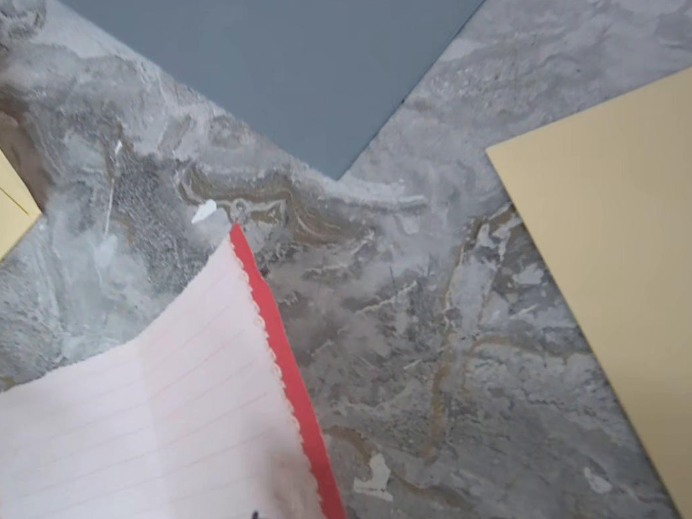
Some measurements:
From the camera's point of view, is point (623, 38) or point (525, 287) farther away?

point (623, 38)

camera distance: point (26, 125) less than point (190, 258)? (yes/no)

no

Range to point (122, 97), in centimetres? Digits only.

22.0

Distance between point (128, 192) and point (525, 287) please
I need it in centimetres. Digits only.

16.9

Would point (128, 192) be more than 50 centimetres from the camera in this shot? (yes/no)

no

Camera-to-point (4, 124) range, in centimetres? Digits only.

22.3

